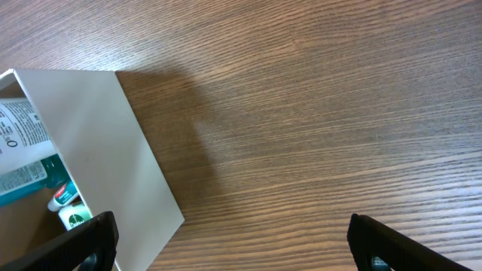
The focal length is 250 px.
<question>does the tool need to go right to center on the bottle at pixel (x=44, y=173)
Answer yes or no.</question>
<answer>no</answer>
<question>For this image, determine the depth of the bottle at pixel (x=44, y=173). Give it in mm. Roughly is fine. Spell it out.</question>
<answer>two hundred fifty-seven millimetres</answer>
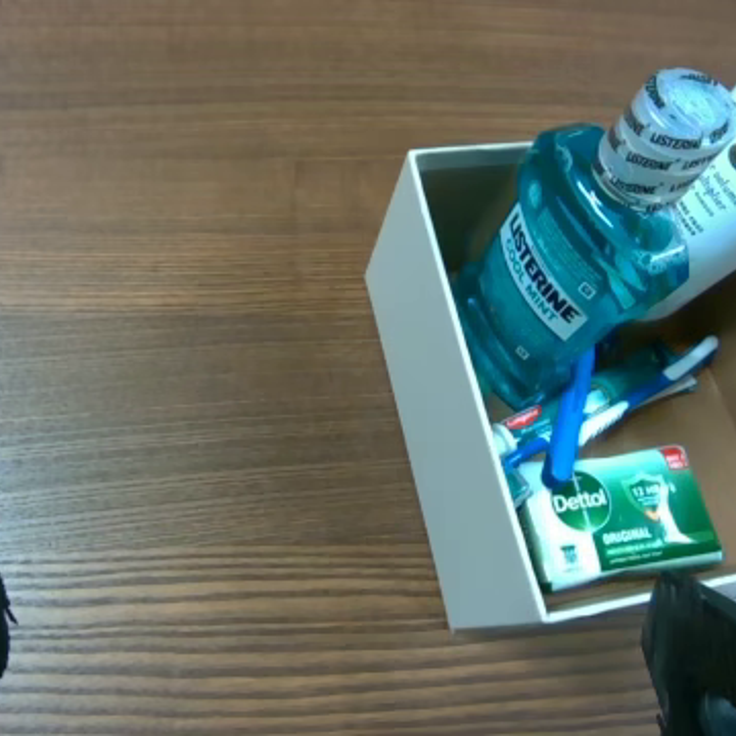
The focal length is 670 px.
<question>does the tool need to go right to center on the Dettol packet
Answer yes or no.</question>
<answer>yes</answer>
<question>For this image, determine the depth of the blue mouthwash bottle. Give it in mm. Roughly is fine. Spell it out.</question>
<answer>two hundred thirty-seven millimetres</answer>
